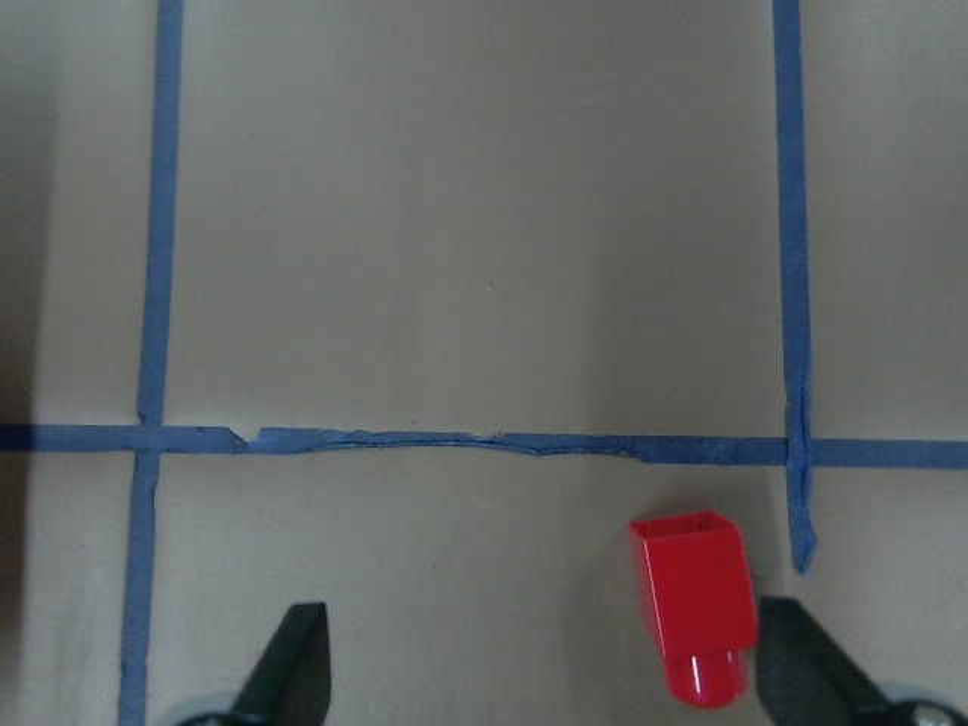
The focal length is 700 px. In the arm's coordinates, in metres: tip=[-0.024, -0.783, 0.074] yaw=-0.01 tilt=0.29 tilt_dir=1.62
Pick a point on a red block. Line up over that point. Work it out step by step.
Red block: at (690, 555)
Where the gripper would land: (527, 573)
Offset right in the picture ~ 0.050 m
Offset up in the picture ~ 0.006 m
Picture right, in the arm's axes = (cos(yaw), sin(yaw)) = (cos(-0.01), sin(-0.01)) = (1.000, -0.010)
Picture up, in the arm's axes = (-sin(yaw), cos(yaw)) = (0.010, 1.000)
Move = offset right * picture right + offset up * picture up = 0.050 * (1.000, -0.010) + 0.006 * (0.010, 1.000) = (0.050, 0.005) m
Goal = tip + move = (-0.024, -0.783) + (0.050, 0.005) = (0.026, -0.778) m
Length of the move = sqrt(0.050**2 + 0.005**2) = 0.050 m
Lined up before moving (within 0.02 m)? 0.050 >= 0.02, so no
